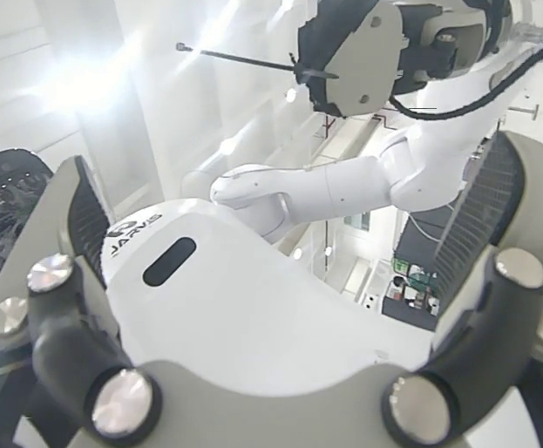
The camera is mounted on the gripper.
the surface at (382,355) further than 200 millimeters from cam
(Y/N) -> Y
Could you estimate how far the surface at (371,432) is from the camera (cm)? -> 6.3 centimeters
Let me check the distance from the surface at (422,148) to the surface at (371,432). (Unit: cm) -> 51.9 centimeters
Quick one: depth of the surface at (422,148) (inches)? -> 20.6 inches
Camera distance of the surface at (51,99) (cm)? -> 405.9 centimeters
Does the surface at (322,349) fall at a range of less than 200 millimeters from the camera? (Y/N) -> N
